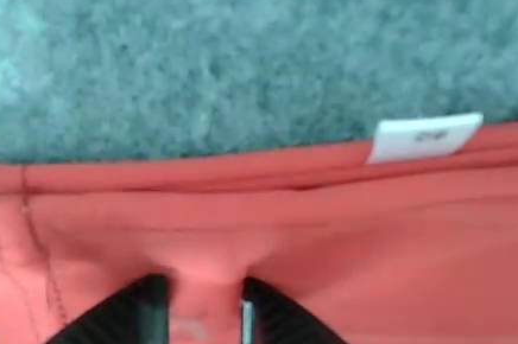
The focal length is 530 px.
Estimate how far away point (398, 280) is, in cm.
12.2
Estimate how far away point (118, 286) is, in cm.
12.5
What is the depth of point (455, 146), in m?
0.11
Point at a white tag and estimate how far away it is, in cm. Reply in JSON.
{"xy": [427, 137], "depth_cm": 10.8}
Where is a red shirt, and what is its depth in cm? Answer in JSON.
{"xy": [389, 249], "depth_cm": 11.9}
